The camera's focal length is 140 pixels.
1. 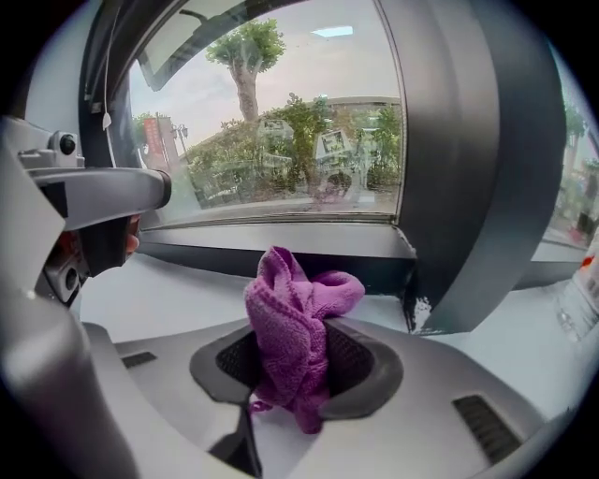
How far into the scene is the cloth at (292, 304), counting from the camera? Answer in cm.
Roughly 8.3 centimetres.
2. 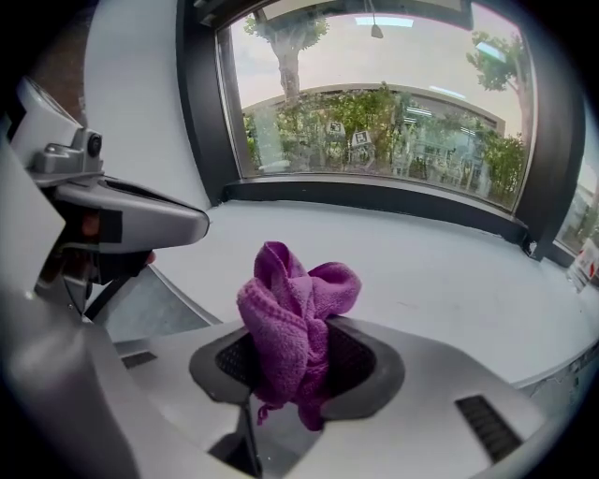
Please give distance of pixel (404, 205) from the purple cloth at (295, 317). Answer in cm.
Somewhere around 28.6 centimetres.
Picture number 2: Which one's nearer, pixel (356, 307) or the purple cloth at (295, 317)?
The purple cloth at (295, 317), I think.
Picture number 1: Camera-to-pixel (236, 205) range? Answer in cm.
Around 23.5 centimetres.
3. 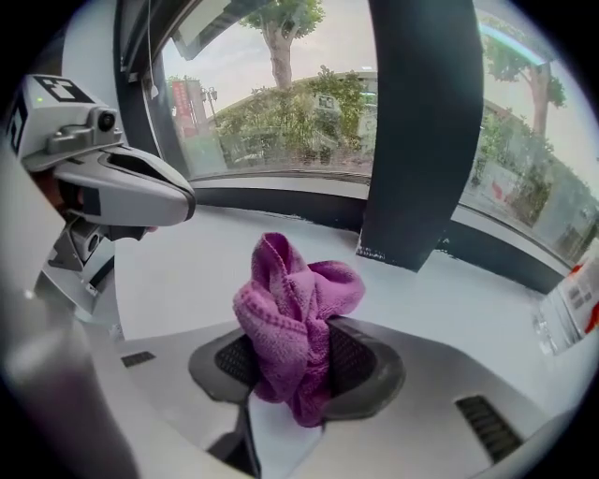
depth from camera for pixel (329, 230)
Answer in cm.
Somewhere near 19.5 centimetres.
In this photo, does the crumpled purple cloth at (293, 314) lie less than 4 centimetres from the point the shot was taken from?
No.
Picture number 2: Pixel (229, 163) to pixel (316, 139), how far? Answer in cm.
Roughly 27.3 centimetres.
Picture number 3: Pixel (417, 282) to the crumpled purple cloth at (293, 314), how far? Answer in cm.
Estimated: 13.4 centimetres.
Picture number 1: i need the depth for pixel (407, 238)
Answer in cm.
Somewhere near 12.7 centimetres.
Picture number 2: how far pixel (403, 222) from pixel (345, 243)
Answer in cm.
About 13.3 centimetres, straight-line.
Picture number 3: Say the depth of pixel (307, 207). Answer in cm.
I'd say 20.0 centimetres.
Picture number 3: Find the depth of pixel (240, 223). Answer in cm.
Pixel (240, 223) sits about 23.5 centimetres away.
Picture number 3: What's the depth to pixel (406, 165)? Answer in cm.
Roughly 7.9 centimetres.
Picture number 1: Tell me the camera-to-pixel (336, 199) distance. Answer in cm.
Approximately 18.1 centimetres.
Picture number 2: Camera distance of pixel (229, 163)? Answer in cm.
Approximately 38.7 centimetres.
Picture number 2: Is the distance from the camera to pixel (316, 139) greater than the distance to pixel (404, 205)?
Yes.
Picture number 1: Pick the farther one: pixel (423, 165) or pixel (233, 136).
Pixel (233, 136) lies farther out.
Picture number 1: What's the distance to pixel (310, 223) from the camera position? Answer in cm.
About 17.8 centimetres from the camera.
